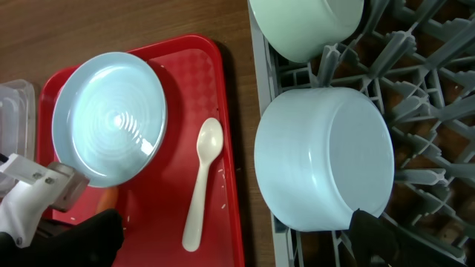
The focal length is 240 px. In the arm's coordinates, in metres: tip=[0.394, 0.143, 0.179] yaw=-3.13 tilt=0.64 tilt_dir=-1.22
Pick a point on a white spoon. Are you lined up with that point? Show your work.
White spoon: pixel (210, 136)
Going straight down, the gripper lands at: (261, 200)
Gap right in the picture ≈ -0.074 m
Gap up in the picture ≈ 0.063 m
Picture right, in the arm's axes = (cos(yaw), sin(yaw)) = (cos(-3.13), sin(-3.13)) = (-1.000, -0.012)
Picture up, in the arm's axes = (-sin(yaw), cos(yaw)) = (0.012, -1.000)
Move = gap right * picture right + gap up * picture up = -0.074 * (-1.000, -0.012) + 0.063 * (0.012, -1.000) = (0.075, -0.062) m
Target = tip + move = (0.394, 0.143) + (0.075, -0.062) = (0.469, 0.081) m
Distance to move = sqrt(0.075^2 + (-0.062)^2) = 0.097 m
Lined up (within 0.02 m)? 0.097 >= 0.02, so no
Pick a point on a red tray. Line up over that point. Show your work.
Red tray: pixel (183, 58)
Going straight down, the gripper lands at: (261, 200)
Gap right in the picture ≈ -0.119 m
Gap up in the picture ≈ 0.172 m
Picture right, in the arm's axes = (cos(yaw), sin(yaw)) = (cos(-3.13), sin(-3.13)) = (-1.000, -0.012)
Picture up, in the arm's axes = (-sin(yaw), cos(yaw)) = (0.012, -1.000)
Move = gap right * picture right + gap up * picture up = -0.119 * (-1.000, -0.012) + 0.172 * (0.012, -1.000) = (0.121, -0.171) m
Target = tip + move = (0.394, 0.143) + (0.121, -0.171) = (0.515, -0.028) m
Distance to move = sqrt(0.121^2 + (-0.171)^2) = 0.209 m
Lined up to begin with (within 0.02 m)? 0.209 >= 0.02, so no
